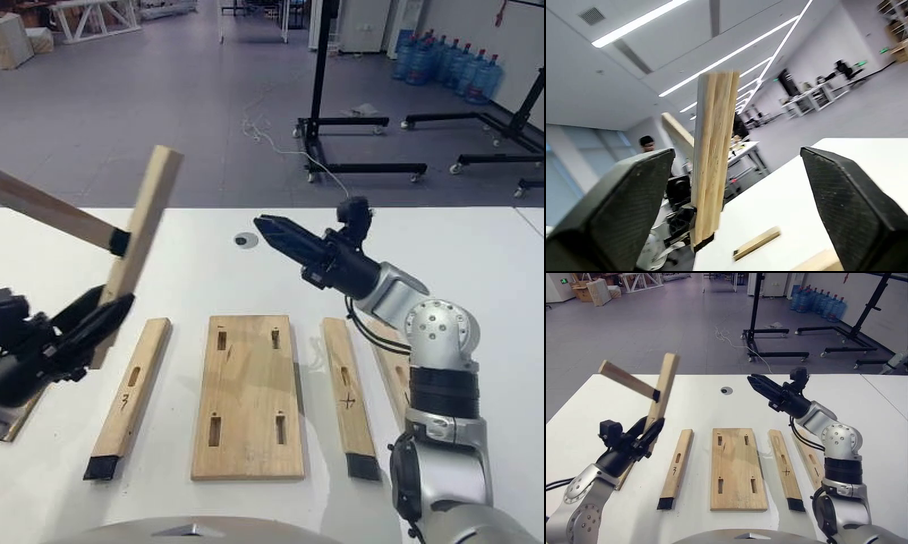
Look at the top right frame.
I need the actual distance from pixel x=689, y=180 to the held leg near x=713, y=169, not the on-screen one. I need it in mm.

Roughly 102 mm.

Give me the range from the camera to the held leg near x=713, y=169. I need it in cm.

It's about 19.8 cm away.

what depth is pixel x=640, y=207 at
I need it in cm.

Maybe 6.4 cm.

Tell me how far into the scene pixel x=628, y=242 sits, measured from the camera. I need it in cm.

About 5.7 cm from the camera.

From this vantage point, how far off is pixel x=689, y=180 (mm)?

283 mm, roughly.

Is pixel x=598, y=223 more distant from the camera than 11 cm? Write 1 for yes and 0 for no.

0

